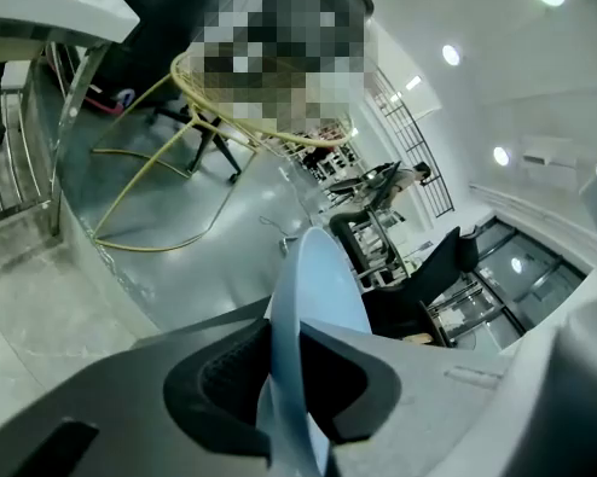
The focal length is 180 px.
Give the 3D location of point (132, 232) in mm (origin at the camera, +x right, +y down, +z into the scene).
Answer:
(-523, -14, 443)

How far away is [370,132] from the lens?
4505 millimetres

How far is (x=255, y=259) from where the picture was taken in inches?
38.08

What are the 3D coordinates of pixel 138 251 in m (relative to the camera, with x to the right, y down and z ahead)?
(-0.489, 0.047, 0.440)

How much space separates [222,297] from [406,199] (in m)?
5.780

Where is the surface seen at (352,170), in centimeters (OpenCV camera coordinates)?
(158.5, -194.3, 505.1)

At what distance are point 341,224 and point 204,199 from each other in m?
0.810

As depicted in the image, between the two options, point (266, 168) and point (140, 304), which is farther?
point (266, 168)

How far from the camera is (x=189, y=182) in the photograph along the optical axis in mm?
775

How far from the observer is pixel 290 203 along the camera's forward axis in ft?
6.602

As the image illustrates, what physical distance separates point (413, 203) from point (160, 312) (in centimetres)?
609.1

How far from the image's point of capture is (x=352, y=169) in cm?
504.0

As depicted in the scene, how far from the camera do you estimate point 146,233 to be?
1.606ft

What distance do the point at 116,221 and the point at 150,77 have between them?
0.695m

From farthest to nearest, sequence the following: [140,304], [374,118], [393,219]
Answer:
1. [374,118]
2. [393,219]
3. [140,304]

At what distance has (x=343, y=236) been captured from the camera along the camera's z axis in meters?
1.132

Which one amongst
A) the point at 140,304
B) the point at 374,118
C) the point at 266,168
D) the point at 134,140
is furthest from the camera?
the point at 374,118

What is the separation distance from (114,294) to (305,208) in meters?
2.204

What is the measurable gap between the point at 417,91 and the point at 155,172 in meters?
6.368

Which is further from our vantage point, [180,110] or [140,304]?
[180,110]

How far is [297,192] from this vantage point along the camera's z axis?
2.523 metres

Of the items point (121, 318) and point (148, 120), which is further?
point (148, 120)

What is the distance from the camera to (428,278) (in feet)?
2.913
